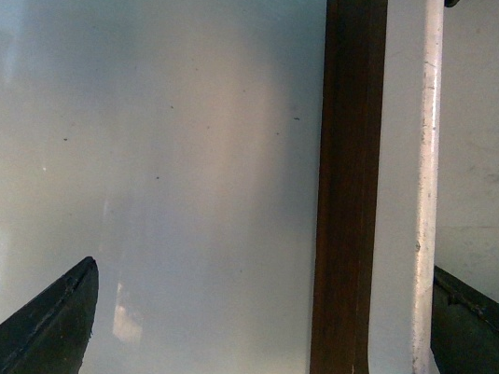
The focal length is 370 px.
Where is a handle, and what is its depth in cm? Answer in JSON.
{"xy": [405, 191], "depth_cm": 8.6}
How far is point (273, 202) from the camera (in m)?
0.267
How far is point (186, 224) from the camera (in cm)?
23.4
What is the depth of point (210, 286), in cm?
23.8
